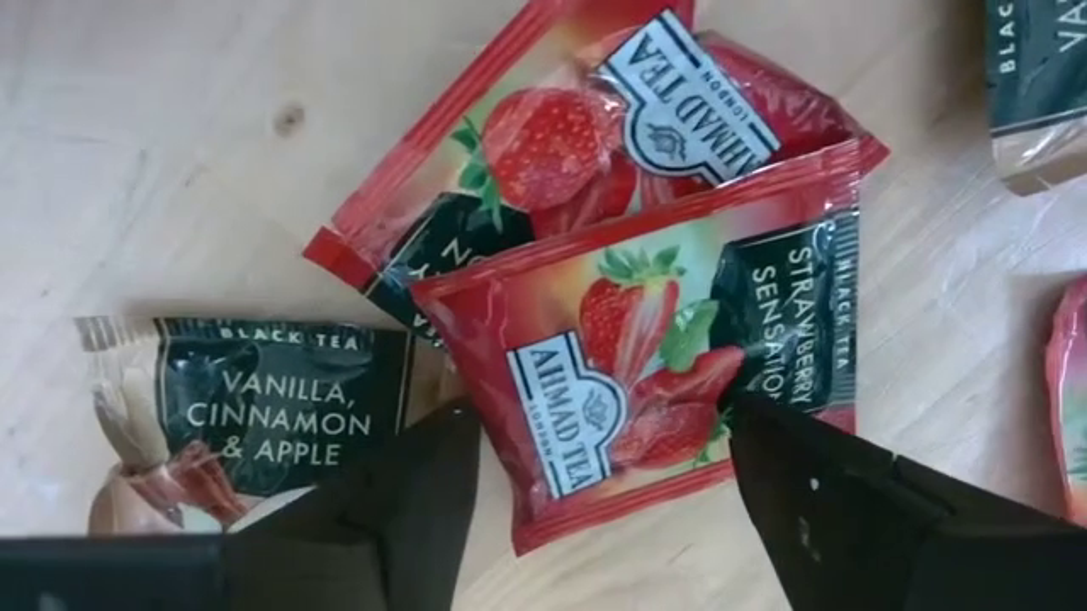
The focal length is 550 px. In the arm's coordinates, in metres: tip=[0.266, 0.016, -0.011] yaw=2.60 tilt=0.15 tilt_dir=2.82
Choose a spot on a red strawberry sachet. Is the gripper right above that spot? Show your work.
Red strawberry sachet: pixel (654, 367)
Going straight down, the gripper lands at: (599, 406)
Offset right in the picture: about 0.007 m
Offset up in the picture: about 0.014 m
Picture right, in the arm's axes = (cos(yaw), sin(yaw)) = (cos(2.60), sin(2.60)) = (-0.857, 0.516)
Picture up, in the arm's axes = (-sin(yaw), cos(yaw)) = (-0.516, -0.857)
Move = offset right * picture right + offset up * picture up = 0.007 * (-0.857, 0.516) + 0.014 * (-0.516, -0.857) = (-0.013, -0.008) m
New position = tip + move = (0.266, 0.016) + (-0.013, -0.008) = (0.253, 0.008) m
Distance to move = sqrt((-0.013)^2 + (-0.008)^2) = 0.015 m
Lined up (within 0.02 m)? 0.015 < 0.02, so yes
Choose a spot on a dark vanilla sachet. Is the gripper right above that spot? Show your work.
Dark vanilla sachet: pixel (255, 416)
Going straight down, the gripper lands at: (599, 406)
Offset right in the picture: about -0.059 m
Offset up in the picture: about 0.007 m
Picture right, in the arm's axes = (cos(yaw), sin(yaw)) = (cos(2.60), sin(2.60)) = (-0.857, 0.516)
Picture up, in the arm's axes = (-sin(yaw), cos(yaw)) = (-0.516, -0.857)
Move = offset right * picture right + offset up * picture up = -0.059 * (-0.857, 0.516) + 0.007 * (-0.516, -0.857) = (0.047, -0.036) m
New position = tip + move = (0.266, 0.016) + (0.047, -0.036) = (0.313, -0.020) m
Distance to move = sqrt(0.047^2 + (-0.036)^2) = 0.059 m
Lined up (within 0.02 m)? 0.059 >= 0.02, so no
